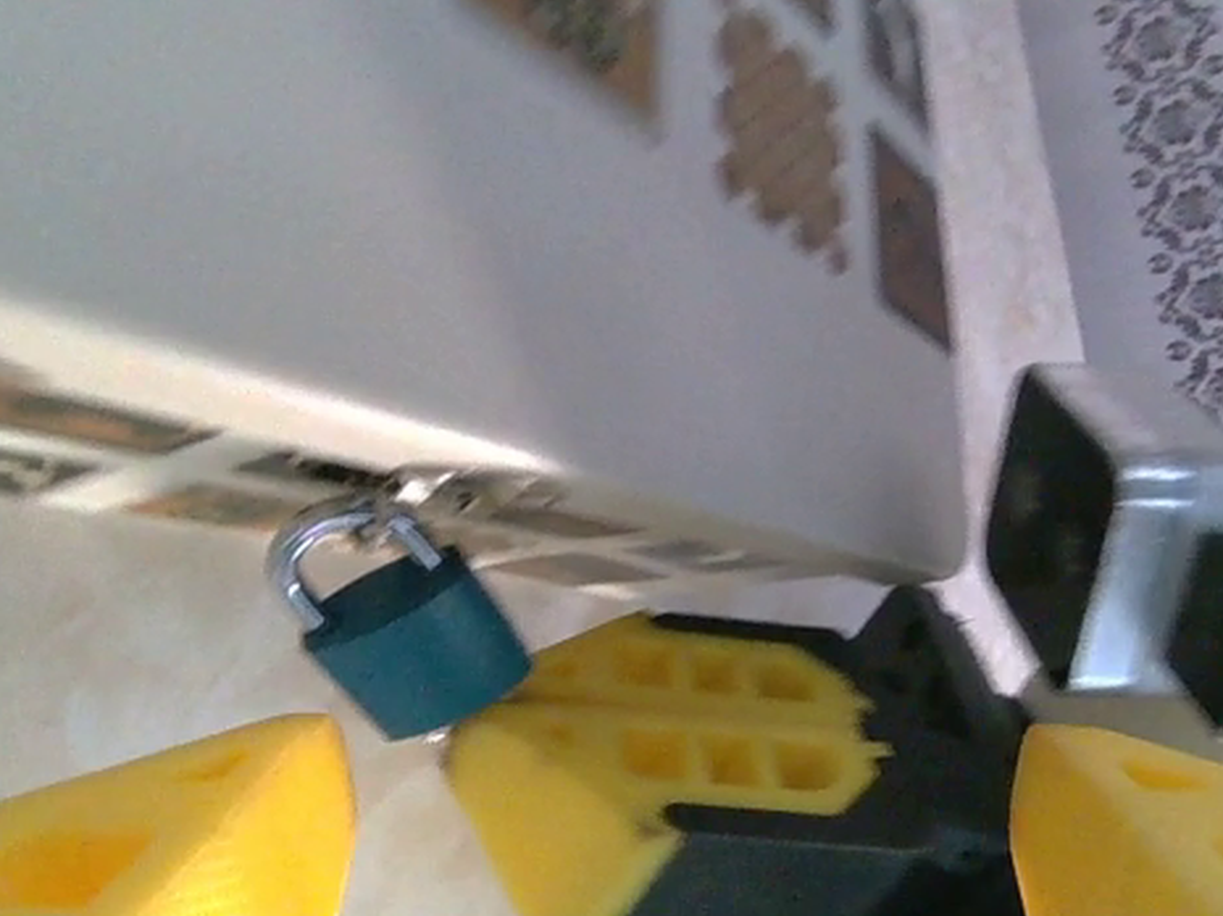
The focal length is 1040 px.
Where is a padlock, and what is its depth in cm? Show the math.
Position in the image: (414, 638)
Edges: (320, 665), (462, 561)
Apparent size = √((462 − 320)² + (665 − 561)²) = 176 px
True size ≈ 2.4 cm
Depth = focal length × true size / apparent size = 1040 × 2.4 / 176 = 14.2 cm
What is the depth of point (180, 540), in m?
0.163
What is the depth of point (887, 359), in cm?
18.7
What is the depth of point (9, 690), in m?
0.140
